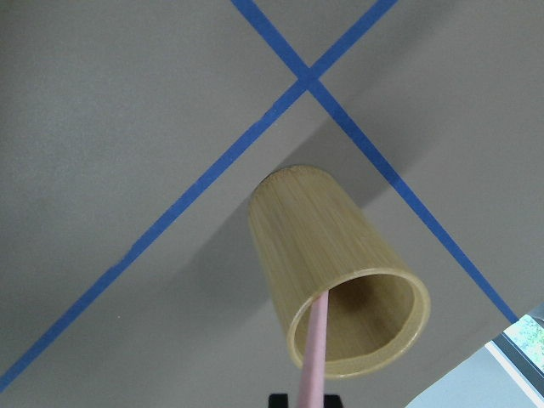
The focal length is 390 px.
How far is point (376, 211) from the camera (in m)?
0.33
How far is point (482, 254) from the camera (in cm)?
38.7
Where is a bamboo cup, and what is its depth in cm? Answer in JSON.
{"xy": [318, 246], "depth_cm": 21.1}
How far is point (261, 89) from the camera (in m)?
0.26
